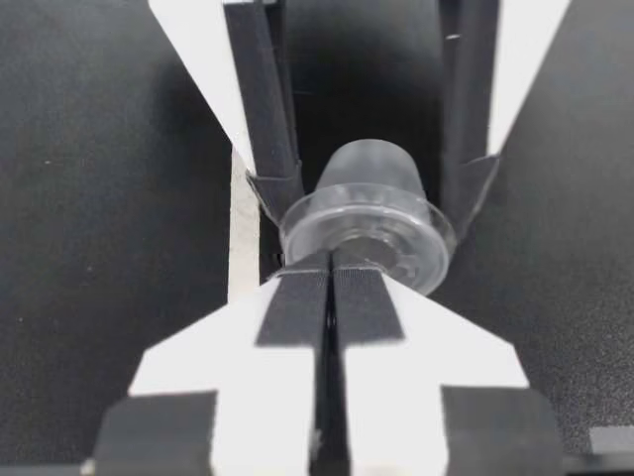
How far from the camera would you say the surface at (609,120) is? Reply in plain English.
0.202m or so.

I'm trying to tell which is farther from the camera, the surface at (85,402) or the surface at (350,59). Reply in plain English.
I'd go with the surface at (350,59).

Tell me the distance from the camera to the surface at (191,152). Reply in plain English.
I'd estimate 0.198m.

Could you estimate how far the surface at (54,114) is from the camera? Reply in plain English.
The camera is 0.201m from the surface at (54,114).

Please report the distance between the lens and the surface at (256,238). Reply in plain English.
I'd estimate 0.191m.

